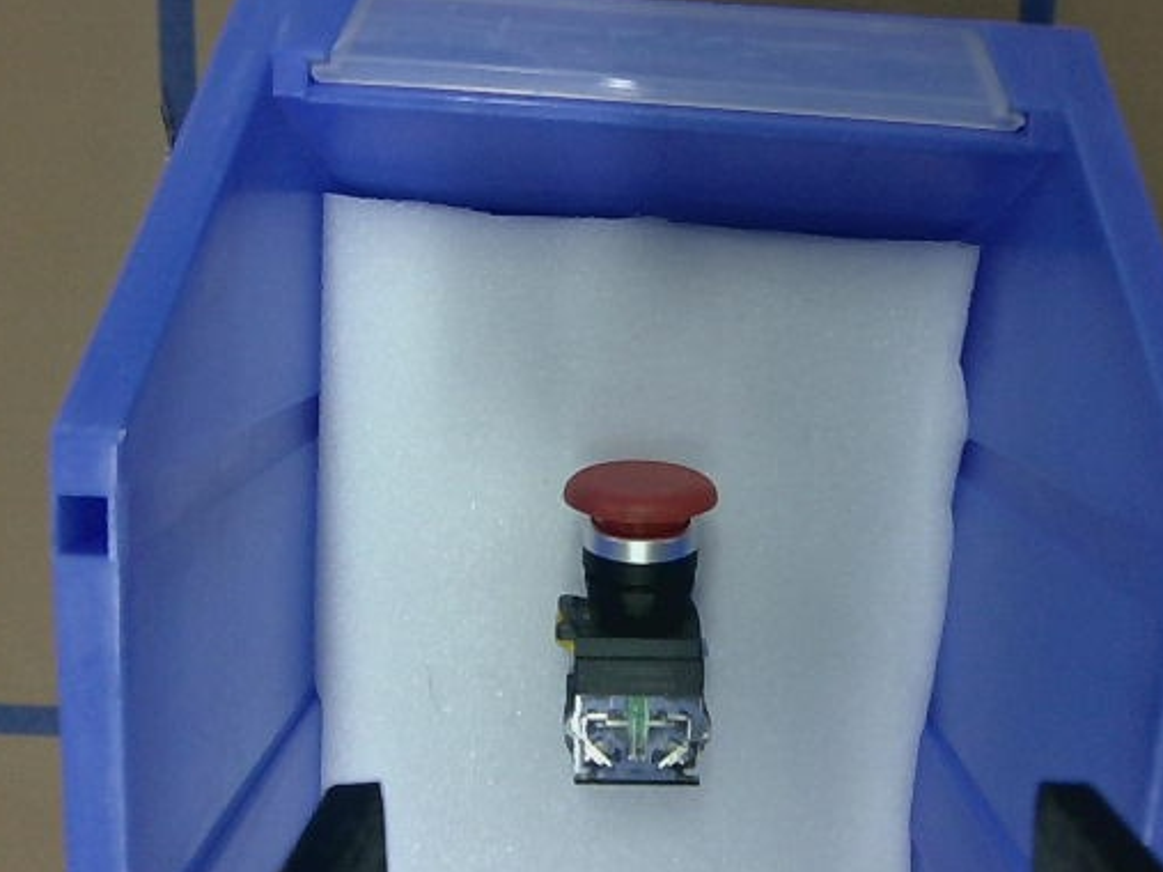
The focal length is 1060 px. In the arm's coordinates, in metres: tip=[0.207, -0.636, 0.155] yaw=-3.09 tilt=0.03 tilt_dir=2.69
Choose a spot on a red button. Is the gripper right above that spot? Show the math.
Red button: at (638, 499)
Where the gripper would land: (679, 602)
Offset right in the picture ≈ -0.010 m
Offset up in the picture ≈ 0.028 m
Picture right, in the arm's axes = (cos(yaw), sin(yaw)) = (cos(-3.09), sin(-3.09)) = (-0.999, -0.052)
Picture up, in the arm's axes = (-sin(yaw), cos(yaw)) = (0.052, -0.999)
Move = offset right × picture right + offset up × picture up = -0.010 × (-0.999, -0.052) + 0.028 × (0.052, -0.999) = (0.011, -0.027) m
New position = tip + move = (0.207, -0.636) + (0.011, -0.027) = (0.218, -0.663) m
Length of the move = √(0.011² + (-0.027)²) = 0.029 m
Lined up (within 0.02 m)? 0.029 ≥ 0.02, so no
